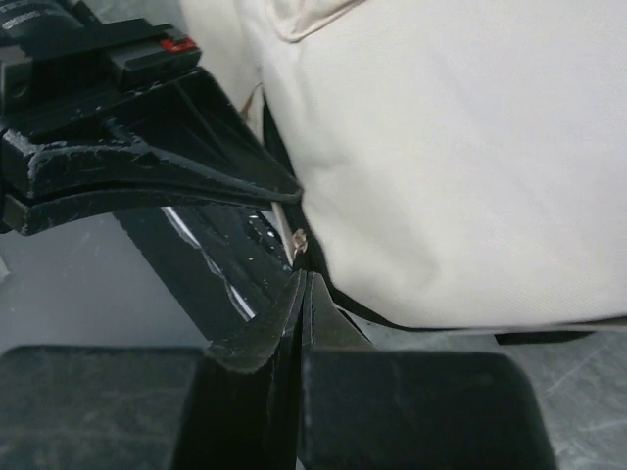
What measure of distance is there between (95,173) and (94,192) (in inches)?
0.49

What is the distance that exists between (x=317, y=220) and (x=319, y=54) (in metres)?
0.079

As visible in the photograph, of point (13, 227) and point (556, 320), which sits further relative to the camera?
point (13, 227)

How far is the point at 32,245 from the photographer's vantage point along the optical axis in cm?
42.1

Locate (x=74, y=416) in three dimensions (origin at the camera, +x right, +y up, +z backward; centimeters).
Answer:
(-2.0, -1.5, -3.0)

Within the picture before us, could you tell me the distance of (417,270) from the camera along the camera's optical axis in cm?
14.4

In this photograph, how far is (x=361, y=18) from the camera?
0.168 meters

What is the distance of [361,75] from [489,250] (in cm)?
9.1

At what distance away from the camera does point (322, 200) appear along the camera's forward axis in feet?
0.649

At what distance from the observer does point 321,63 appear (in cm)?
17.7

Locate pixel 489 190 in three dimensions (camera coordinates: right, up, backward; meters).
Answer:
(0.059, 0.015, -0.136)

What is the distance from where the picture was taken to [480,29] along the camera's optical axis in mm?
147

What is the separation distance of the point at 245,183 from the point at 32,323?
15.27 inches

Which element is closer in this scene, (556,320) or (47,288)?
(556,320)

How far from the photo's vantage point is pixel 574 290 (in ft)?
0.401

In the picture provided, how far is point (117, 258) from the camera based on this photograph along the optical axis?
0.388 m

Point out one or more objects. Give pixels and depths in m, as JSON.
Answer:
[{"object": "beige fabric", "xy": [460, 166], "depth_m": 0.141}]

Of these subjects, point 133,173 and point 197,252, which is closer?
point 133,173
